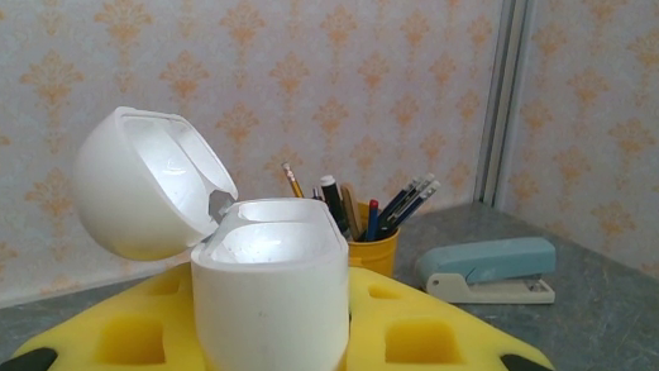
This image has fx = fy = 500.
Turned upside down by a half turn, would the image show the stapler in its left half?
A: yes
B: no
A: yes
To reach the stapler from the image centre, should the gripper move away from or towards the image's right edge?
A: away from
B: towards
B: towards
